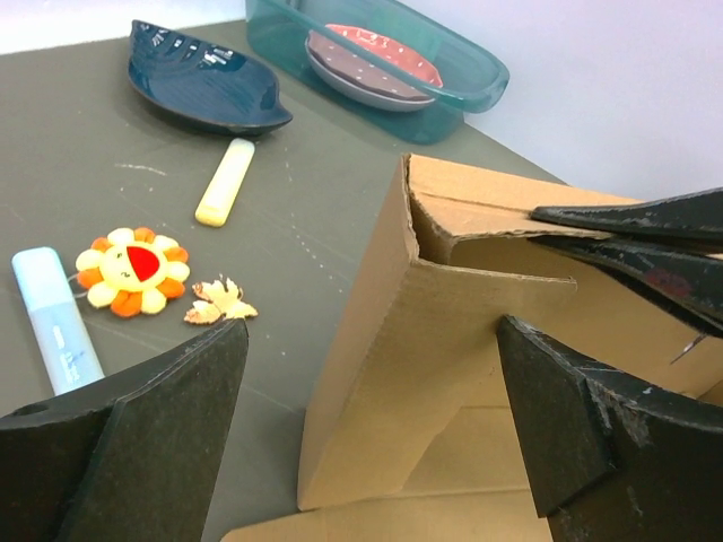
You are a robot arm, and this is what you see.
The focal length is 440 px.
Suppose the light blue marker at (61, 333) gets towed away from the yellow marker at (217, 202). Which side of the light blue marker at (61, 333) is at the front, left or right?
Left

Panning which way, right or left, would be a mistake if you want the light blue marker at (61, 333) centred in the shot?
Right

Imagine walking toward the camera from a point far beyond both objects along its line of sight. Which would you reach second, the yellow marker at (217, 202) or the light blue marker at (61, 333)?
The light blue marker

